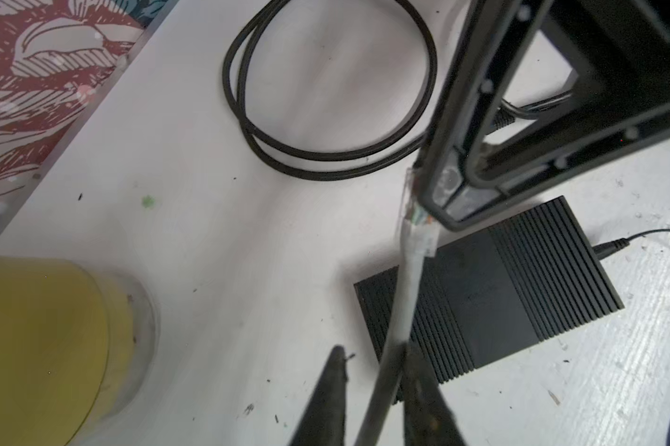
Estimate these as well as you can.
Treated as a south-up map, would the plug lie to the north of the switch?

no

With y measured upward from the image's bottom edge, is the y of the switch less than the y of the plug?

yes

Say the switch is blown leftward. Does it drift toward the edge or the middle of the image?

the middle

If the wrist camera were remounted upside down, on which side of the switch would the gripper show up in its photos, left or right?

right

